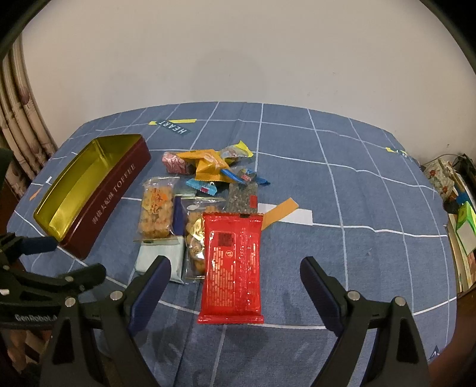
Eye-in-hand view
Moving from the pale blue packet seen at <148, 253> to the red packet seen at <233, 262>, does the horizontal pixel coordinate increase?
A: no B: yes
B
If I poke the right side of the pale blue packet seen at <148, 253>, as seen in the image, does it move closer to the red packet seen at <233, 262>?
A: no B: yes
A
